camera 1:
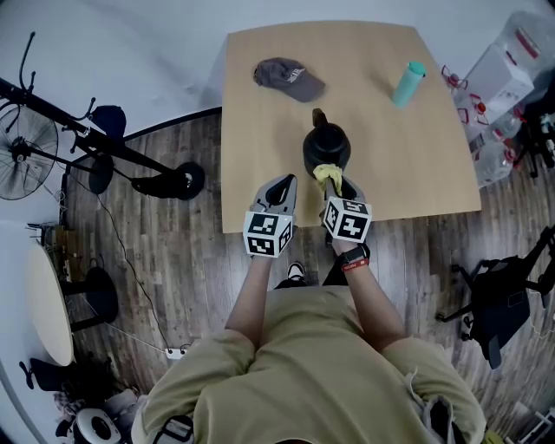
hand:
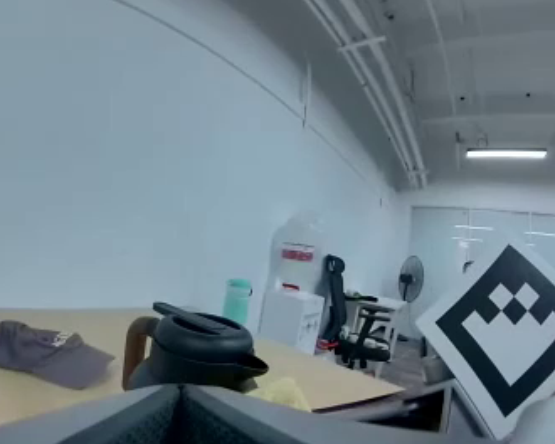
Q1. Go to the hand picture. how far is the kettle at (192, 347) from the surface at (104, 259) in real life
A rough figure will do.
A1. about 89 cm

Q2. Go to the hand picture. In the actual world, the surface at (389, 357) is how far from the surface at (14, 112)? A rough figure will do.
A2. about 280 cm

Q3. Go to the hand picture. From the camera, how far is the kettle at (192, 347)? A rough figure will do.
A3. about 18 cm

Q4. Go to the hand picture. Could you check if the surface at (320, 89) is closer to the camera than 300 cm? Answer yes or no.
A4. yes

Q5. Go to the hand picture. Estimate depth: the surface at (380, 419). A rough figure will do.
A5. about 12 cm

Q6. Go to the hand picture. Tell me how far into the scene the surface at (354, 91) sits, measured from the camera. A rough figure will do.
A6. about 318 cm

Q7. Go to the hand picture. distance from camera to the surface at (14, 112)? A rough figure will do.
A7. about 56 cm

